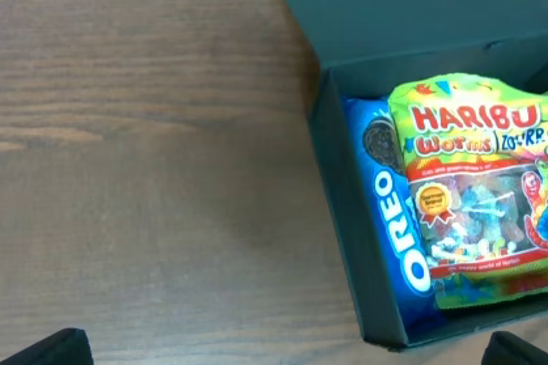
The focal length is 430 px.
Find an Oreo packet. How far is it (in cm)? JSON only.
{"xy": [377, 153], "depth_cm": 30.1}
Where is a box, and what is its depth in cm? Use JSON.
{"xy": [403, 24], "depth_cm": 30.7}
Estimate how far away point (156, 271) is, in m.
0.314
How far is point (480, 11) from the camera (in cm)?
31.8
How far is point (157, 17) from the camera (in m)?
0.365
